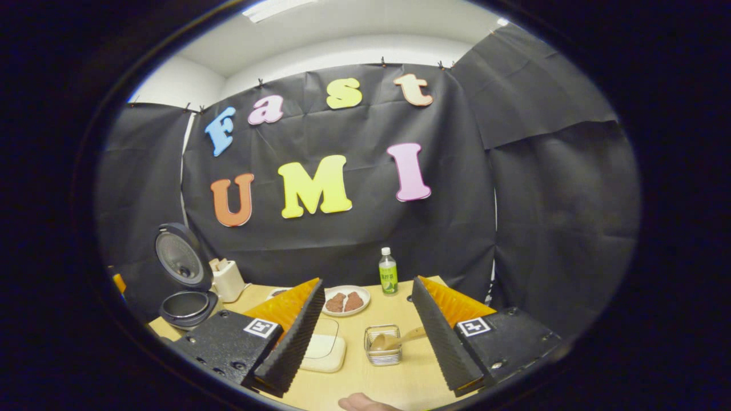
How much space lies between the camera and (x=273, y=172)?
2.705 feet

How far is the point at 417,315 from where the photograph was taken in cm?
46.8

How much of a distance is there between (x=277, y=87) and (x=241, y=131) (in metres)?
0.40

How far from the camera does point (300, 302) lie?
0.10 meters

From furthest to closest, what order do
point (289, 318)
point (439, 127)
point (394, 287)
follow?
1. point (439, 127)
2. point (394, 287)
3. point (289, 318)

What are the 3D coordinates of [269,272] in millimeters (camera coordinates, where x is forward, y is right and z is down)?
(815, -515, 380)

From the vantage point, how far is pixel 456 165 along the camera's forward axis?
0.82 m

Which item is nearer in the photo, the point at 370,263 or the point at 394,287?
the point at 394,287

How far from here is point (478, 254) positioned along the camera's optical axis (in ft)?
2.72

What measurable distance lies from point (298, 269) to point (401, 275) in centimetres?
51.3

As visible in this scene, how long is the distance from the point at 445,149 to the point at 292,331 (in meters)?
0.97

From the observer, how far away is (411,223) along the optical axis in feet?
2.75

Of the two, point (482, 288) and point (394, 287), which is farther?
point (482, 288)

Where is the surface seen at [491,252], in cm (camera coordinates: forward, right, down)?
(81.6, 70.2, 27.3)

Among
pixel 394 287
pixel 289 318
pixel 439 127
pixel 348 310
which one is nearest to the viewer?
pixel 289 318

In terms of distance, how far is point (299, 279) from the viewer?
82.5 centimetres

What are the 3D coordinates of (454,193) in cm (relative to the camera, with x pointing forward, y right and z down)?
(82.9, 43.8, -8.9)

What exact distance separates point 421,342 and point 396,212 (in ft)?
2.01

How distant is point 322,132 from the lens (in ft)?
2.77

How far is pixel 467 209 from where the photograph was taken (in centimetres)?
82.2

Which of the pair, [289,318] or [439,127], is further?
[439,127]

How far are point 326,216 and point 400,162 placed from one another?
44.8 cm

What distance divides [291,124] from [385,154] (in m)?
0.55
